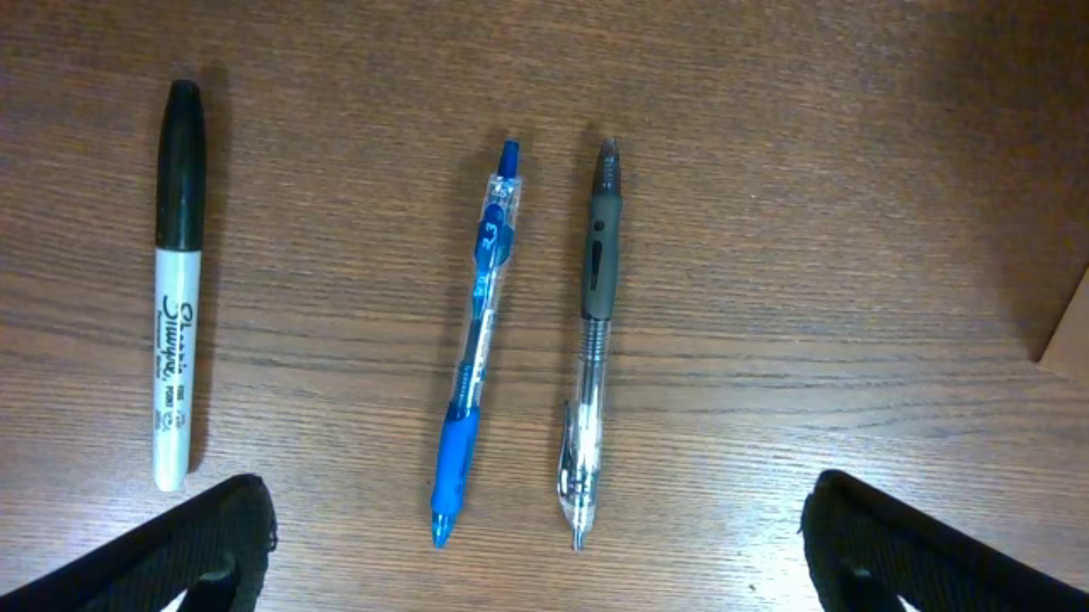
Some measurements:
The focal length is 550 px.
distance between the black-capped white marker at (179,196) and the blue pen at (504,184):
9.9 centimetres
the grey pen at (581,451) depth value:
19.2 centimetres
the black-capped white marker at (179,196) camera depth:
16.6 centimetres
